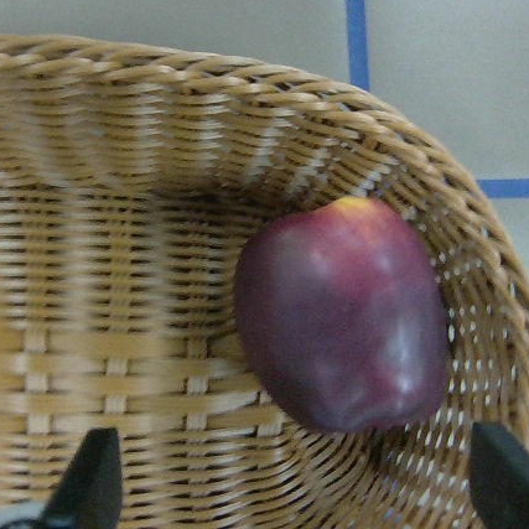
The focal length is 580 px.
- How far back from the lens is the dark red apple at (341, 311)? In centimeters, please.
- 19.7 centimeters
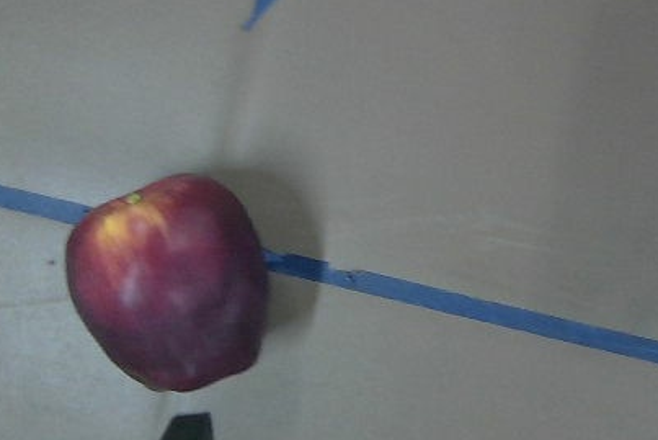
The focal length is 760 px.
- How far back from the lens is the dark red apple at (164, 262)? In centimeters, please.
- 28.4 centimeters
